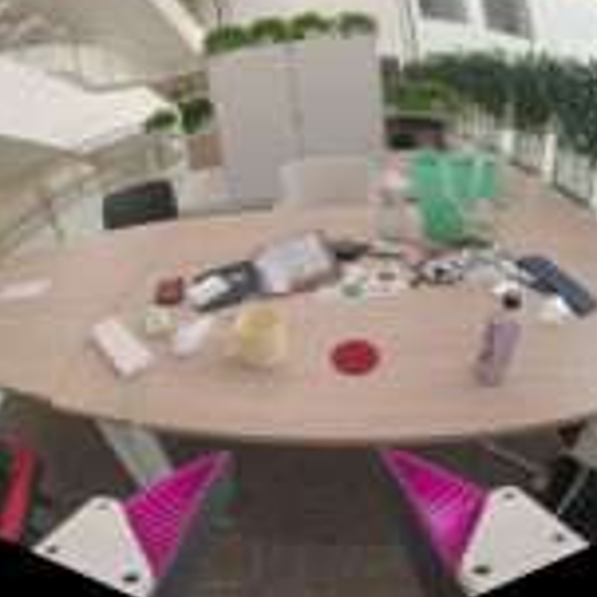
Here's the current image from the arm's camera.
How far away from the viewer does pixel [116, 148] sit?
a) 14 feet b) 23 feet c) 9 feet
a
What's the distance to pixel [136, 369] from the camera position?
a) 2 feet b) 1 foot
a
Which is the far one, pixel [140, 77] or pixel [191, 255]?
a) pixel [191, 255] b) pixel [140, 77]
b
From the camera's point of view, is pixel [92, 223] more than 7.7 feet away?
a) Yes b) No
a
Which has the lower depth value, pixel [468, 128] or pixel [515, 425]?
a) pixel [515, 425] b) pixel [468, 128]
a
